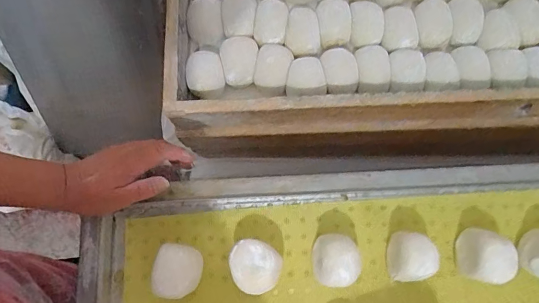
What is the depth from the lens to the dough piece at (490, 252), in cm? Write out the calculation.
Edges: (455, 255), (518, 255)
Physical span across the view ≈ 7.4 cm
Span in pixels = 518 − 455 = 63 px
Focal length ≈ 380 px
Depth = focal length × physical span ÷ span in pixels = 380 × 7.4 ÷ 63 = 44.6 cm
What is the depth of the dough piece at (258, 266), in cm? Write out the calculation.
Edges: (255, 239), (255, 295)
Physical span across the view ≈ 6.5 cm
Span in pixels = 295 − 239 = 56 px
Depth = focal length × physical span ÷ span in pixels = 380 × 6.5 ÷ 56 = 44.1 cm
